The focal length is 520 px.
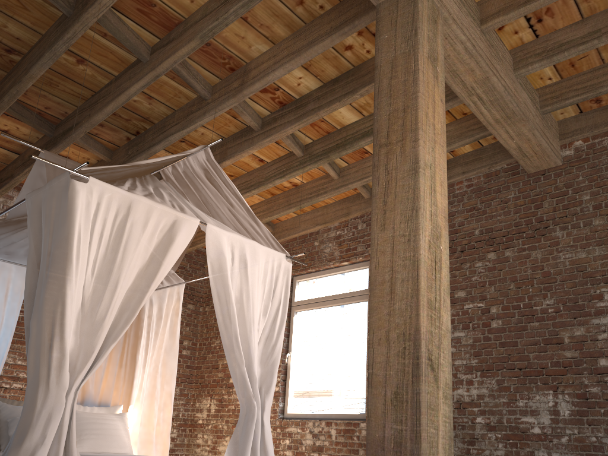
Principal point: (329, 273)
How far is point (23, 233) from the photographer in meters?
4.43

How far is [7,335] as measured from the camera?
4.59 m

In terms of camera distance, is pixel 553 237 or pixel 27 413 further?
pixel 553 237

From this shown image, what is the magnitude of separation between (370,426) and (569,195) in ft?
11.1

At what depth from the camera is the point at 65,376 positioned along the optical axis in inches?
107

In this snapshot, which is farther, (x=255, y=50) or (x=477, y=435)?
(x=477, y=435)

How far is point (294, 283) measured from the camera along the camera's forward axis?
22.2 feet

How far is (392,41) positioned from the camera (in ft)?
9.42

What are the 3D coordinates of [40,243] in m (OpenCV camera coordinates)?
(-1.73, -0.18, 3.12)

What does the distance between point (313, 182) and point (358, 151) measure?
764 millimetres

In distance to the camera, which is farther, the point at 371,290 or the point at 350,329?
the point at 350,329

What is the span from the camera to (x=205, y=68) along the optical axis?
4.26 metres

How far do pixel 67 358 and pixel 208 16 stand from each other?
2401mm

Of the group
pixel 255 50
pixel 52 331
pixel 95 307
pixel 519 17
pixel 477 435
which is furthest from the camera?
pixel 477 435

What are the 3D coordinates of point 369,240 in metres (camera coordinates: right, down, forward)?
(0.45, -0.38, 6.07)

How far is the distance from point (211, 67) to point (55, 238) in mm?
2068

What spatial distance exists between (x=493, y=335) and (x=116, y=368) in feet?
12.2

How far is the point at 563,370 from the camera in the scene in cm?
436

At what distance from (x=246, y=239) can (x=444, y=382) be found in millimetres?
2022

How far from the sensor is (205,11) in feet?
11.8

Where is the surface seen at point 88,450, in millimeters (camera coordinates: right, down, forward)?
(-2110, 1558, 4593)

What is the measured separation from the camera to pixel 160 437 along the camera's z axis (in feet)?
15.9

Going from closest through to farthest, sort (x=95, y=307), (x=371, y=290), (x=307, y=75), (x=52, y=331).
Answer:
(x=371, y=290)
(x=52, y=331)
(x=95, y=307)
(x=307, y=75)
